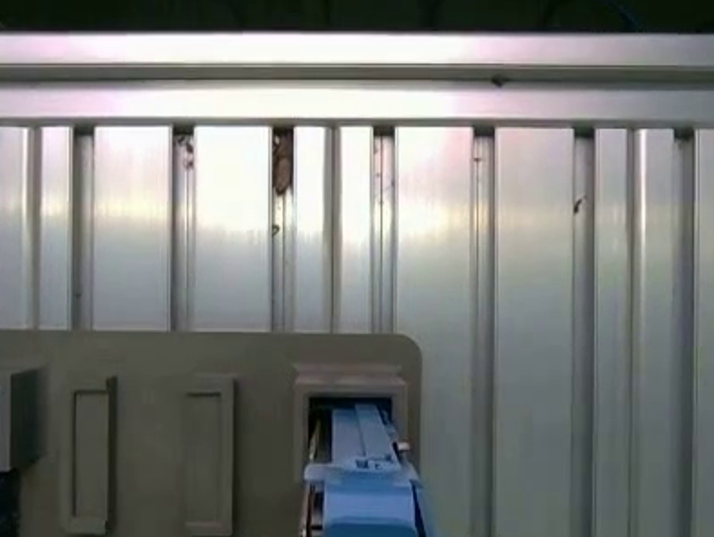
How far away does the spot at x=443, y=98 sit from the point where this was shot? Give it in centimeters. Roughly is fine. 29 cm
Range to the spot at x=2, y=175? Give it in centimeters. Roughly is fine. 28 cm
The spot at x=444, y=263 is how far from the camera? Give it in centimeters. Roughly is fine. 29 cm
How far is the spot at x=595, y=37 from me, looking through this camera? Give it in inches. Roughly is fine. 12 in
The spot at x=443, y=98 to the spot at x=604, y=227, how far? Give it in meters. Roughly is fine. 0.08 m
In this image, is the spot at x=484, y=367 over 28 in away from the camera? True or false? false
